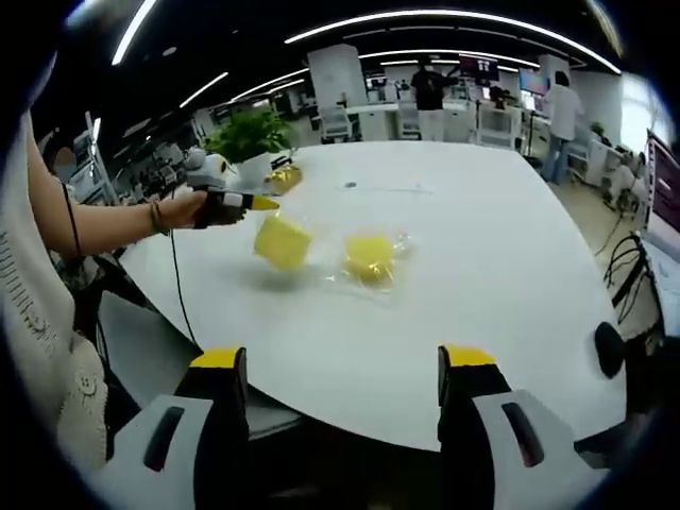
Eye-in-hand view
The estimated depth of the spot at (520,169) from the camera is 63 centimetres.
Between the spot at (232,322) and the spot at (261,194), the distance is 56 centimetres.
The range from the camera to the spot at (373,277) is 37 centimetres.
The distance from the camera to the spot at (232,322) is 35 centimetres.
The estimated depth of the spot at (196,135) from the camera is 418 centimetres.
